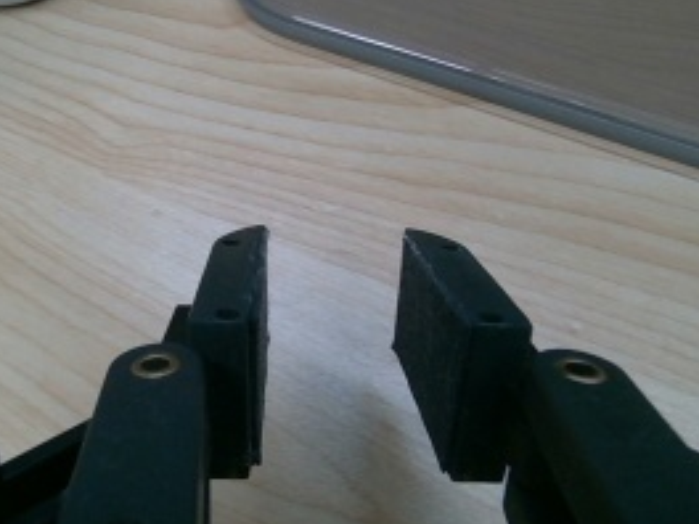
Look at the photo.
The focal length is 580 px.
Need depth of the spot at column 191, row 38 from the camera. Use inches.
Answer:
The camera is 7 in from the spot at column 191, row 38.
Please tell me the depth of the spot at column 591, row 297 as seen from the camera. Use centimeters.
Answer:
14 cm.
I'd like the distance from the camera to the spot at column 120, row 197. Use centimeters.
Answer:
About 15 cm.
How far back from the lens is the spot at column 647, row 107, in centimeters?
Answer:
Depth: 18 cm.
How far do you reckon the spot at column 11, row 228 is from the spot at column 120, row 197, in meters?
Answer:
Looks like 0.03 m.
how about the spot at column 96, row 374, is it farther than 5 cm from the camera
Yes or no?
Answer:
yes
